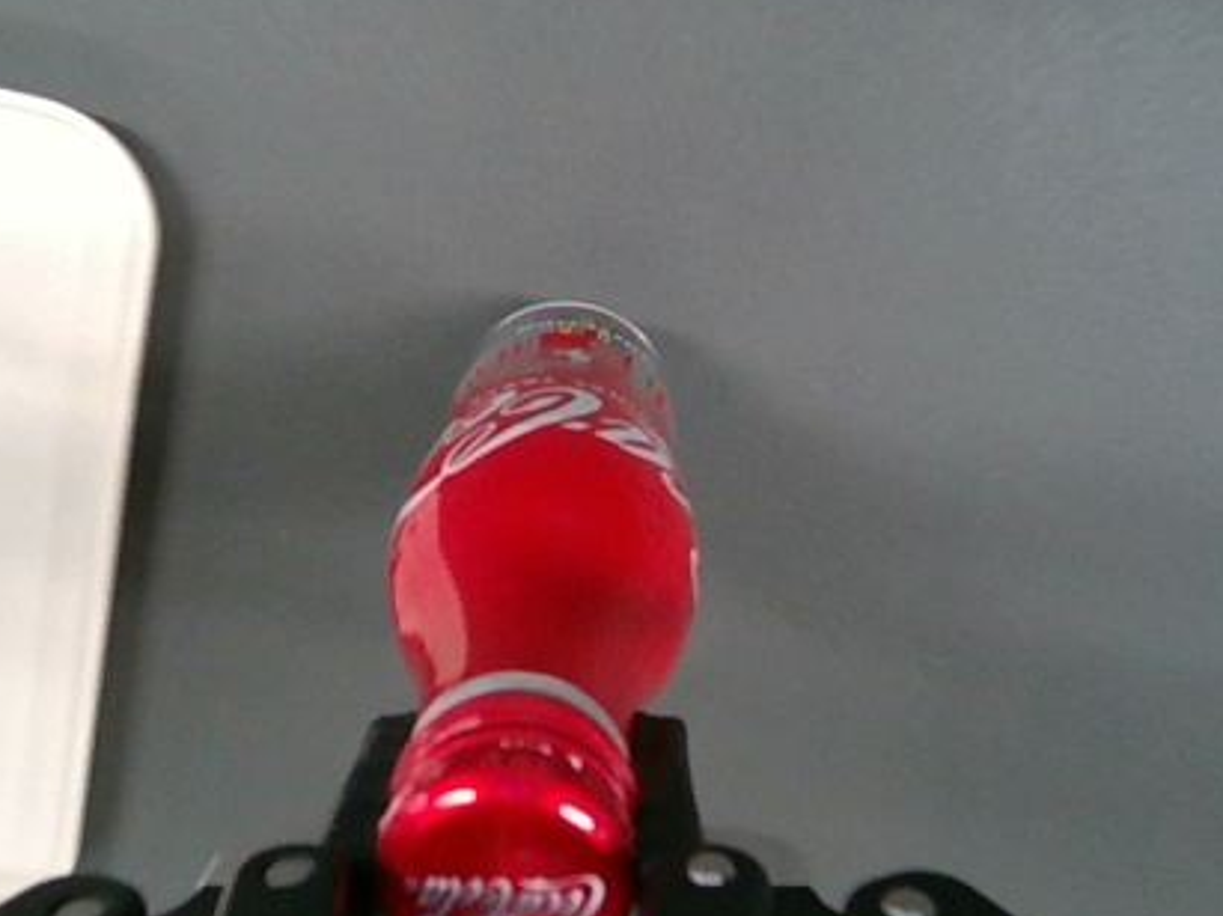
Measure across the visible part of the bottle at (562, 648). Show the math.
Real size ~ 4.1 cm
Edge pixels: (402, 642), (678, 653)
Apparent size = sqrt((678 - 402)**2 + (653 - 642)**2) = 276 px
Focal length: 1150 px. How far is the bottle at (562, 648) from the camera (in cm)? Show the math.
Depth = focal length * real size / apparent size = 1150 * 4.1 / 276 = 17.1 cm
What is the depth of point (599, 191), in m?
0.315
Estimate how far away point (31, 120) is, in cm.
31.0
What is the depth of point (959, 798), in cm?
35.7
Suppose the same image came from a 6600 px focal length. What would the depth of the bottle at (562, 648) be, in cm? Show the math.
Depth = focal length * real size / apparent size = 6600 * 4.1 / 276 = 98.0 cm
